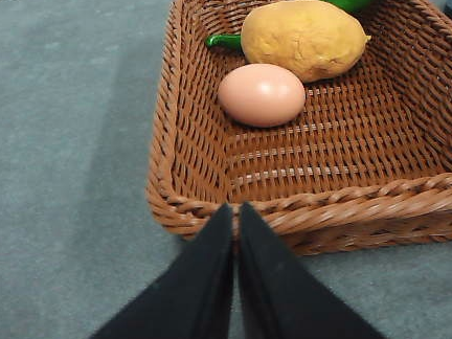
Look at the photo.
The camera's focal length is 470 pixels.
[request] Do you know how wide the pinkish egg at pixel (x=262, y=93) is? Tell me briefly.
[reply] About 0.058 metres across.
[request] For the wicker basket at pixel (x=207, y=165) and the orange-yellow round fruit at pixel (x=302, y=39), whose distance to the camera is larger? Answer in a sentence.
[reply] The farther one is the orange-yellow round fruit.
